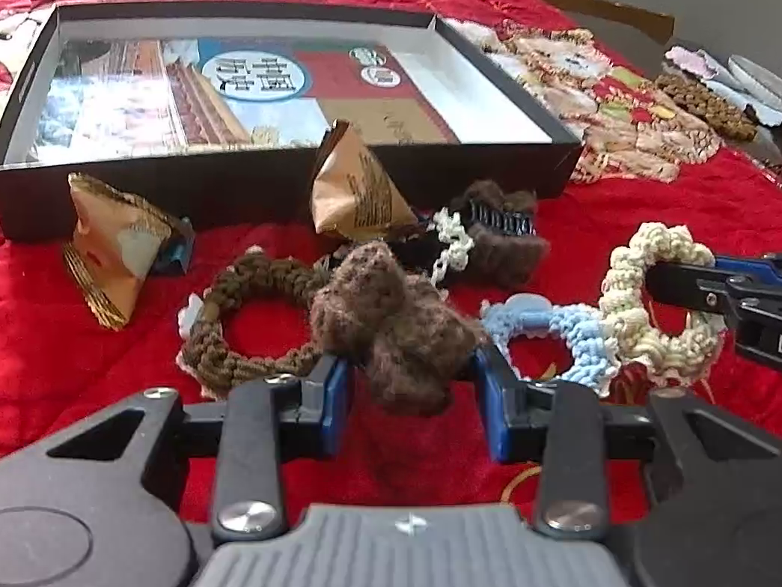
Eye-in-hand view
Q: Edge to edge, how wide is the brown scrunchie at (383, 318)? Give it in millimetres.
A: 27
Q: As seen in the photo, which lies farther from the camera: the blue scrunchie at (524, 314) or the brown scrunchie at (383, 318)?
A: blue scrunchie
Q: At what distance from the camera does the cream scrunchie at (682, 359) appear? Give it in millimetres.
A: 210
